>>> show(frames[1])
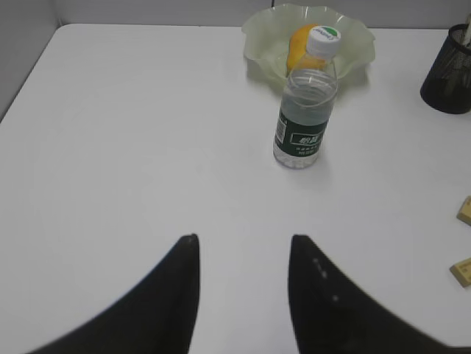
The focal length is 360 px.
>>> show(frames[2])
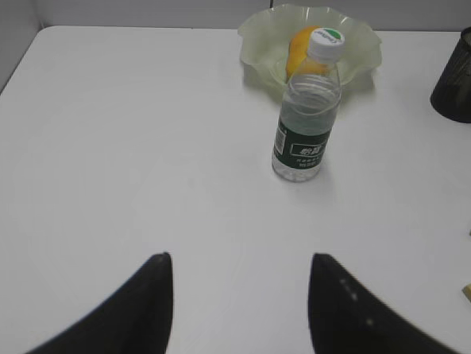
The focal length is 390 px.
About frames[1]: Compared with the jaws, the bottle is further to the right in the image.
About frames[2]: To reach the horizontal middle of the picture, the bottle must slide left.
